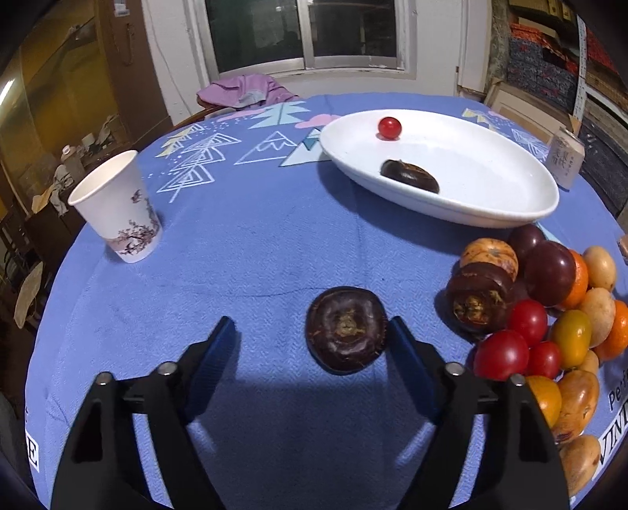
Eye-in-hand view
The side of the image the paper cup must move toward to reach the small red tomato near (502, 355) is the right.
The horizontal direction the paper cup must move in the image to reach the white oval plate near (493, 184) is right.
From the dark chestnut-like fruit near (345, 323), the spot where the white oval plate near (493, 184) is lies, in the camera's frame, 17 centimetres right, 10 centimetres up and 8 centimetres forward.
